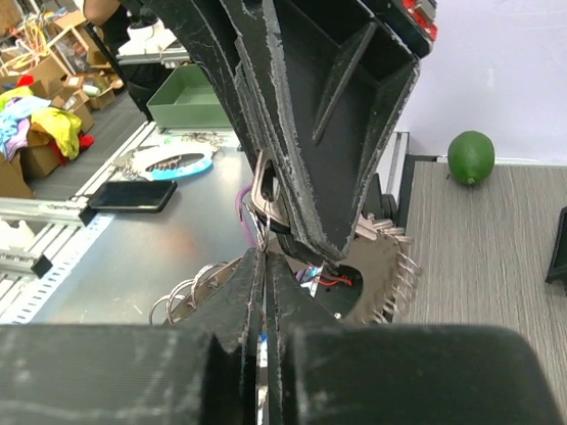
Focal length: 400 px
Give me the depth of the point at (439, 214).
56.8 cm.
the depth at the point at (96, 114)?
299.1 cm.
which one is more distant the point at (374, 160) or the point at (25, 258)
The point at (25, 258).
